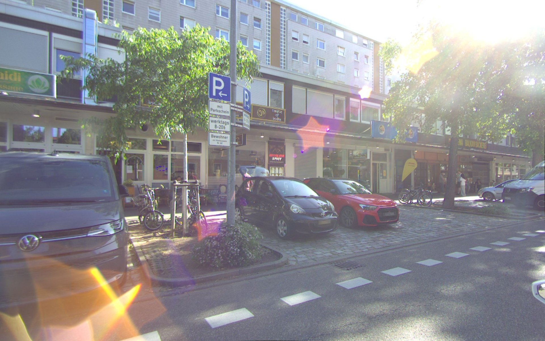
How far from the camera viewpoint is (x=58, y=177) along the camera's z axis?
252 inches

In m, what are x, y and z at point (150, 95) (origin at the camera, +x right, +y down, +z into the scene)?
(-3.23, -1.92, 7.28)

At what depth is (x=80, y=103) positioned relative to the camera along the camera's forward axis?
30.2 ft

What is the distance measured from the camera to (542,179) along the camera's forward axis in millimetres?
13346

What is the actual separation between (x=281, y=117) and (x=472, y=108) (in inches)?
342

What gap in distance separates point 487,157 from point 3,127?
1493 inches

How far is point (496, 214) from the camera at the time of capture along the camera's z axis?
11.0 metres

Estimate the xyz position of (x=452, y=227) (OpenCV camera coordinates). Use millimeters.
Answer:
(5387, 1590, 8461)

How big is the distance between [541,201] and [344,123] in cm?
1066

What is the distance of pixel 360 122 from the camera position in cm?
1961

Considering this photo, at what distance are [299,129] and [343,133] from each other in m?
3.04

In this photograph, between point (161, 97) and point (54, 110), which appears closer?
point (161, 97)

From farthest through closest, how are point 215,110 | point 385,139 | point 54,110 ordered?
point 385,139 → point 54,110 → point 215,110

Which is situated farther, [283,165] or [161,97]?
[283,165]

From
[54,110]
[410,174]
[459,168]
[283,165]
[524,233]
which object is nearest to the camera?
[524,233]

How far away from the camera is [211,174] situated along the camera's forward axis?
13848 mm

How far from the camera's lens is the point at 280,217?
677 cm

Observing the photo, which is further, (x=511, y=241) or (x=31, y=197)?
(x=511, y=241)

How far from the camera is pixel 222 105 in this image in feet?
15.5

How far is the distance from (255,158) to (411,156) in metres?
11.6

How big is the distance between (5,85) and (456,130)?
16830 millimetres

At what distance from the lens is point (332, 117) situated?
18.1m

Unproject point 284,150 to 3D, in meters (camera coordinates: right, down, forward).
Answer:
(0.59, -1.23, 16.13)
